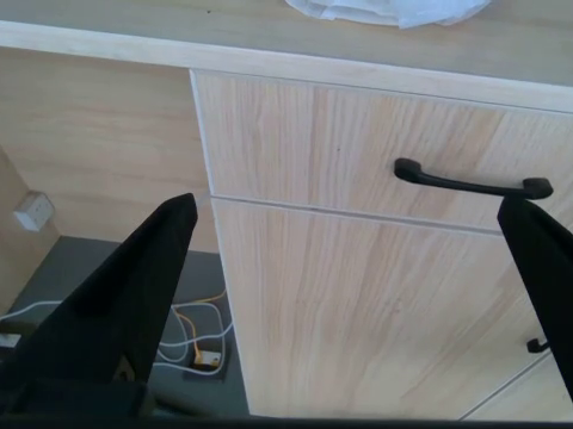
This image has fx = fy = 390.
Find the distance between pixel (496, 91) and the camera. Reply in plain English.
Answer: In this image, the depth of pixel (496, 91) is roughly 26.6 centimeters.
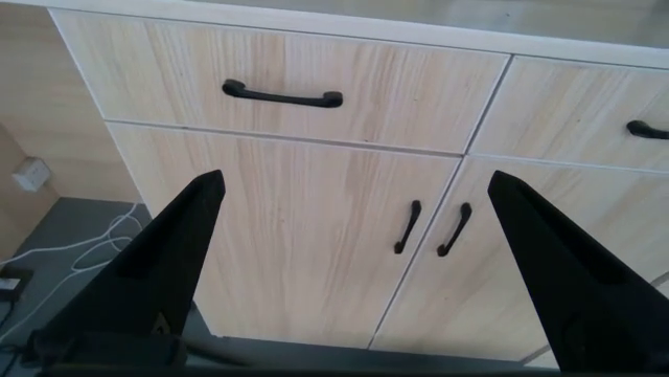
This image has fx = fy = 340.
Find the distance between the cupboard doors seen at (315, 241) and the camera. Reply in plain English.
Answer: In this image, the depth of the cupboard doors seen at (315, 241) is roughly 60.0 centimeters.
